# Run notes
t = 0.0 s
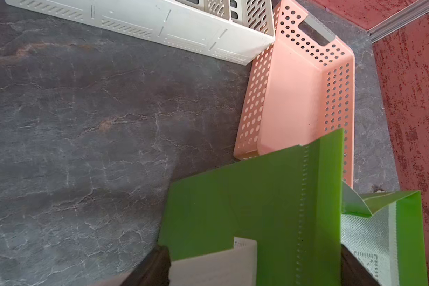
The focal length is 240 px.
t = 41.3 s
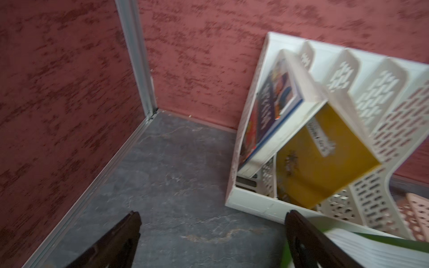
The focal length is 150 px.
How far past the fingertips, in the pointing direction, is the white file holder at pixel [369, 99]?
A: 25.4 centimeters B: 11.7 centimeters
A: 25.4 centimeters
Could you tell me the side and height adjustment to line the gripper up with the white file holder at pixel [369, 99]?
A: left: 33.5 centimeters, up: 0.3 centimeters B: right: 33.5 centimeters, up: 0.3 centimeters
B: right: 33.5 centimeters, up: 0.3 centimeters
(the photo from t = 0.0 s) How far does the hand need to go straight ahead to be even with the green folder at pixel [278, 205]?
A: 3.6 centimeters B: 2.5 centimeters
A: 3.6 centimeters
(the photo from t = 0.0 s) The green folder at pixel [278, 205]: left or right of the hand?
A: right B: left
A: right
